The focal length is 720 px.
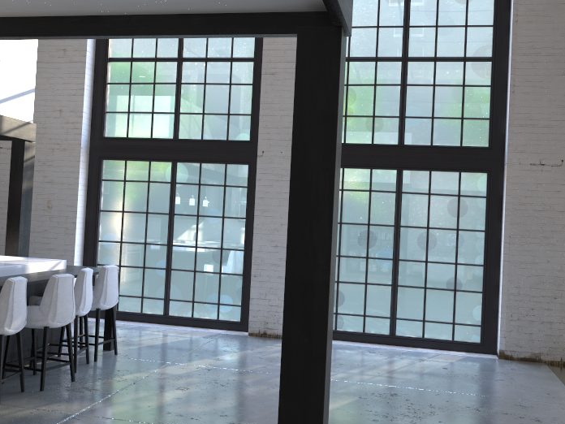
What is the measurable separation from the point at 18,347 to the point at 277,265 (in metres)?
4.01

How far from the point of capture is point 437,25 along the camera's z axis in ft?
29.9

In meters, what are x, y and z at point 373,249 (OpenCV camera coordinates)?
(1.16, 0.48, 9.23)

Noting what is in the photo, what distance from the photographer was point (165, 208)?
9767mm

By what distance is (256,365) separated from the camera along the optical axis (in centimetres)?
739

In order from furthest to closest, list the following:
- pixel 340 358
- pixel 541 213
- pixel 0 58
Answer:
pixel 541 213, pixel 340 358, pixel 0 58

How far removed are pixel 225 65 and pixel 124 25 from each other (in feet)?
22.8

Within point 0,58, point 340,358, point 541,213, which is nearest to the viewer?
point 0,58

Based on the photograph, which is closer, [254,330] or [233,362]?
[233,362]

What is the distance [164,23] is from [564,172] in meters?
6.85

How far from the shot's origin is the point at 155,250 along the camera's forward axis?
9.78m

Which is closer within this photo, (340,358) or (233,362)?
(233,362)

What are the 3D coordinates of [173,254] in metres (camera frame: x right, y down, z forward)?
(-1.48, 0.58, 9.73)

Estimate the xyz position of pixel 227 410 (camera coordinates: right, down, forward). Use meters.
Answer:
(-0.43, 1.54, 5.62)

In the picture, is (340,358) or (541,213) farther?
(541,213)

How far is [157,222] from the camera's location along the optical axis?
9.78 meters

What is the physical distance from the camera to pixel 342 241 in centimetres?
931

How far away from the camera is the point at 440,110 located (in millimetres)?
9099

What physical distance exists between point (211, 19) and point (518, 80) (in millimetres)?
6687

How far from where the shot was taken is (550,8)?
28.1 feet

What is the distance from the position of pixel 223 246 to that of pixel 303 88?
7.17 m

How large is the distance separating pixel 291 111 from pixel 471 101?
2236 mm

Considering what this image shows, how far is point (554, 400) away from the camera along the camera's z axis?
6.68 m
